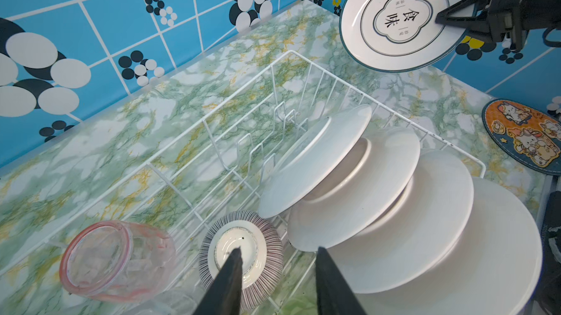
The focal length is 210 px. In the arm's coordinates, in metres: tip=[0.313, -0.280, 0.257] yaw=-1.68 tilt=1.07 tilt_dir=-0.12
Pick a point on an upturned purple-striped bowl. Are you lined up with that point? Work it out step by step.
Upturned purple-striped bowl: pixel (256, 249)
Going straight down, the gripper lands at: (272, 279)
Gap right in the picture ≈ -0.019 m
Gap up in the picture ≈ 0.027 m
Picture right, in the arm's axes = (cos(yaw), sin(yaw)) = (cos(-1.68), sin(-1.68)) = (-0.109, -0.994)
Picture up, in the arm's axes = (-sin(yaw), cos(yaw)) = (0.994, -0.109)
Move = gap right × picture right + gap up × picture up = -0.019 × (-0.109, -0.994) + 0.027 × (0.994, -0.109) = (0.029, 0.016) m
Goal = tip + move = (0.313, -0.280) + (0.029, 0.016) = (0.342, -0.264) m
Distance to move = √(0.029² + 0.016²) = 0.033 m
Lined up (within 0.02 m)? 0.033 ≥ 0.02, so no
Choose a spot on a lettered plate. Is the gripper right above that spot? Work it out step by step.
Lettered plate: pixel (404, 18)
Going straight down, the gripper lands at: (272, 279)
Gap right in the picture ≈ 0.222 m
Gap up in the picture ≈ 0.350 m
Picture right, in the arm's axes = (cos(yaw), sin(yaw)) = (cos(-1.68), sin(-1.68)) = (-0.109, -0.994)
Picture up, in the arm's axes = (-sin(yaw), cos(yaw)) = (0.994, -0.109)
Move = gap right × picture right + gap up × picture up = 0.222 × (-0.109, -0.994) + 0.350 × (0.994, -0.109) = (0.324, -0.259) m
Goal = tip + move = (0.313, -0.280) + (0.324, -0.259) = (0.637, -0.539) m
Distance to move = √(0.324² + (-0.259)²) = 0.415 m
Lined up (within 0.02 m)? 0.415 ≥ 0.02, so no
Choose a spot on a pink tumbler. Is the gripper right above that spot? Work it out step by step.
Pink tumbler: pixel (116, 259)
Going straight down, the gripper lands at: (272, 279)
Gap right in the picture ≈ -0.153 m
Gap up in the picture ≈ 0.014 m
Picture right, in the arm's axes = (cos(yaw), sin(yaw)) = (cos(-1.68), sin(-1.68)) = (-0.109, -0.994)
Picture up, in the arm's axes = (-sin(yaw), cos(yaw)) = (0.994, -0.109)
Move = gap right × picture right + gap up × picture up = -0.153 × (-0.109, -0.994) + 0.014 × (0.994, -0.109) = (0.031, 0.151) m
Goal = tip + move = (0.313, -0.280) + (0.031, 0.151) = (0.344, -0.129) m
Distance to move = √(0.031² + 0.151²) = 0.154 m
Lined up (within 0.02 m)? 0.154 ≥ 0.02, so no
